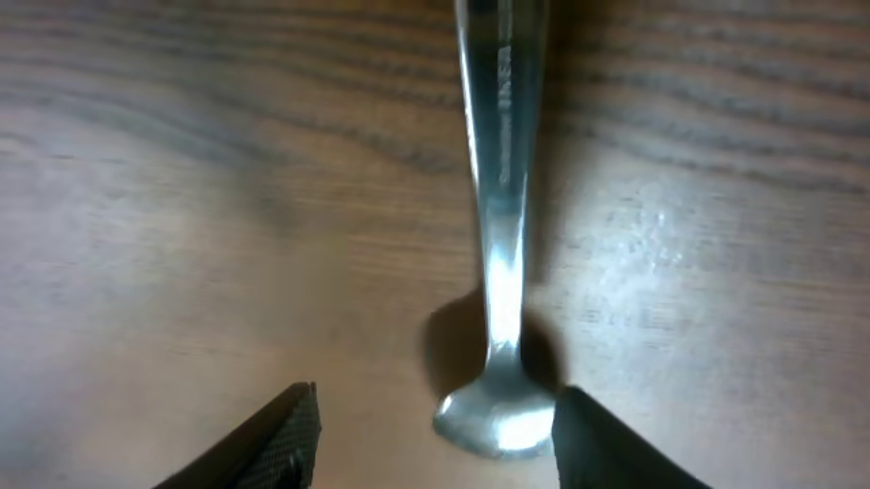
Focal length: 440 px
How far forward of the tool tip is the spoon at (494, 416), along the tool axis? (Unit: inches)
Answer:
0.7 in.
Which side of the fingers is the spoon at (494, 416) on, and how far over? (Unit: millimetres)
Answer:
17 mm to the right.
